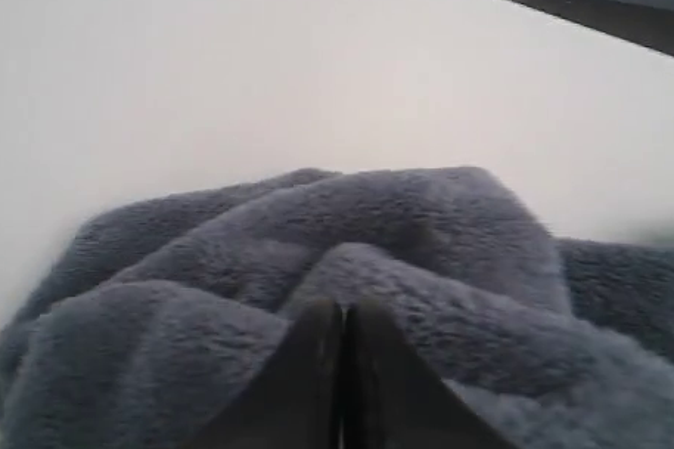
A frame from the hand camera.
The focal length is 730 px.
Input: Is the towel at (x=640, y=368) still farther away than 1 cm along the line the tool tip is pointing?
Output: yes
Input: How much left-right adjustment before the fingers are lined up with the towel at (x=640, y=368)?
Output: right: 60 mm
